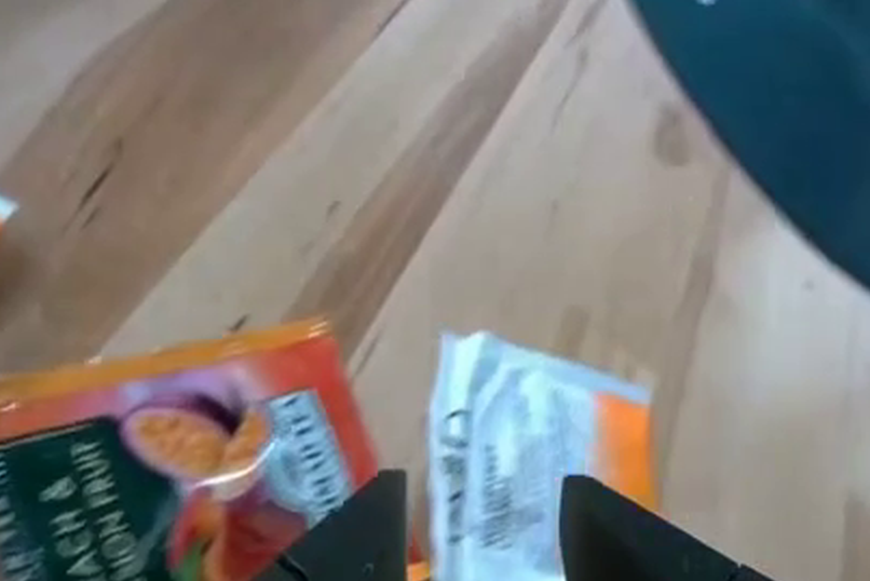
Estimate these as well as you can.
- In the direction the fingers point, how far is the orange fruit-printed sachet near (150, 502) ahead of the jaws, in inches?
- 0.9 inches
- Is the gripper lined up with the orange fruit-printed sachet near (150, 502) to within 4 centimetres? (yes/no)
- no
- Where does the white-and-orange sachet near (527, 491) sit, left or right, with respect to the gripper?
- right
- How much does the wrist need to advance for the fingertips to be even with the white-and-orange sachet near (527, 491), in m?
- 0.066 metres
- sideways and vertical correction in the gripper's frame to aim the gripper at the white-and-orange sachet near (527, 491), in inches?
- right by 0.5 inches; down by 1.3 inches
